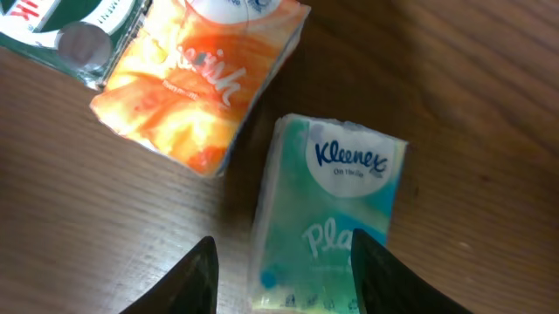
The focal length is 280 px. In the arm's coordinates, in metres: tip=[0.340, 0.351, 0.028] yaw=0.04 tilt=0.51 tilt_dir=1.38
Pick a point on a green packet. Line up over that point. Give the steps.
Green packet: pixel (71, 34)
Going straight down, the gripper lands at: (274, 254)
Offset right in the image ≈ -0.069 m
Offset up in the image ≈ 0.076 m
Image right, in the arm's axes = (cos(yaw), sin(yaw)) = (cos(0.04), sin(0.04)) = (0.999, 0.040)
Image up, in the arm's axes = (-sin(yaw), cos(yaw)) = (-0.040, 0.999)
Move = offset right × image right + offset up × image up = -0.069 × (0.999, 0.040) + 0.076 × (-0.040, 0.999) = (-0.072, 0.073) m
Target = tip + move = (0.340, 0.351) + (-0.072, 0.073) = (0.268, 0.424) m
Distance to move = √((-0.072)² + 0.073²) = 0.103 m
Lined up to begin with (within 0.02 m)? 0.103 ≥ 0.02, so no
